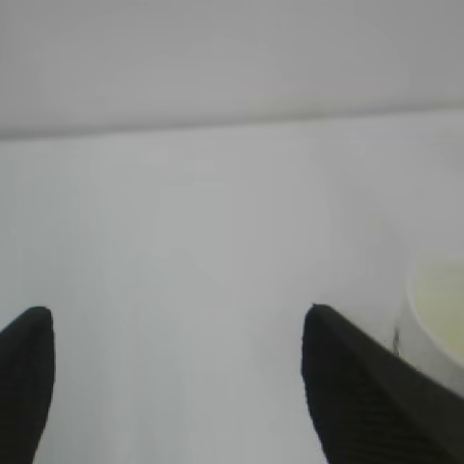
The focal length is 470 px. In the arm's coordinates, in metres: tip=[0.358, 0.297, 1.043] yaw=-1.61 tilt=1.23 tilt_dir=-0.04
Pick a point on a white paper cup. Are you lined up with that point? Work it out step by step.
White paper cup: pixel (432, 347)
Going straight down, the gripper lands: below the image
Error right in the image: about 0.168 m
Error up in the image: about 0.111 m
Image right, in the arm's axes = (cos(yaw), sin(yaw)) = (cos(-1.61), sin(-1.61)) = (-0.039, -0.999)
Image up, in the arm's axes = (-sin(yaw), cos(yaw)) = (0.999, -0.039)
Move = error right * image right + error up * image up = 0.168 * (-0.039, -0.999) + 0.111 * (0.999, -0.039) = (0.104, -0.172) m
New position = tip + move = (0.358, 0.297) + (0.104, -0.172) = (0.462, 0.125) m
Length of the move = sqrt(0.104^2 + (-0.172)^2) = 0.201 m
Lined up (within 0.02 m)? 0.201 >= 0.02, so no
